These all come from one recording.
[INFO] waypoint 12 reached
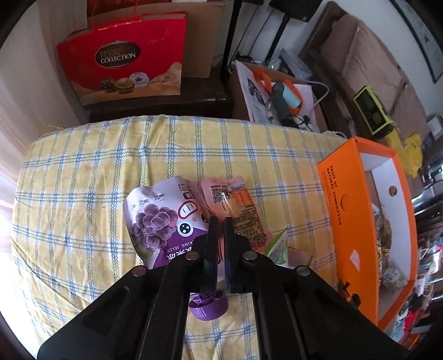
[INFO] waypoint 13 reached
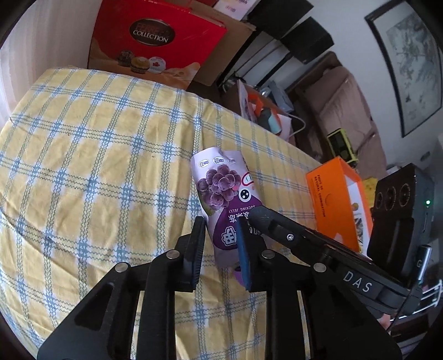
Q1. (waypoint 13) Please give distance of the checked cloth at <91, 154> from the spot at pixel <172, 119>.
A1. About 3.5 inches.

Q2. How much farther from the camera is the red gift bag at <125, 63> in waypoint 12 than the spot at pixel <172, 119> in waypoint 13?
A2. 5.1 inches.

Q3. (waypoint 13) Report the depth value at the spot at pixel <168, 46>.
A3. About 12.3 inches.

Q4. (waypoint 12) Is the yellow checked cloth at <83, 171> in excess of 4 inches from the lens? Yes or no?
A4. Yes.

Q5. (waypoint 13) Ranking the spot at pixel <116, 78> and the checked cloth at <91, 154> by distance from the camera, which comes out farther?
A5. The spot at pixel <116, 78>.

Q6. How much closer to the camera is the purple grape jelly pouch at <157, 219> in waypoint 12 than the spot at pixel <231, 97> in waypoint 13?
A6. 17.1 inches.

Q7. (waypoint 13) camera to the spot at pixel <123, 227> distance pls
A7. About 4.1 inches.

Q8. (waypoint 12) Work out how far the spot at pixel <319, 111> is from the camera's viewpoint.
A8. About 21.8 inches.

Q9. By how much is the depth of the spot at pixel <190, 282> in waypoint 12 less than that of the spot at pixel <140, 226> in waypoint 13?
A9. 1.8 inches.

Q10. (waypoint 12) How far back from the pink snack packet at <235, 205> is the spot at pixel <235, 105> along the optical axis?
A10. About 13.2 inches.

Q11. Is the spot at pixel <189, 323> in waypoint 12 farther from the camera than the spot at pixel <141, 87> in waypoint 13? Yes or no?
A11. No.

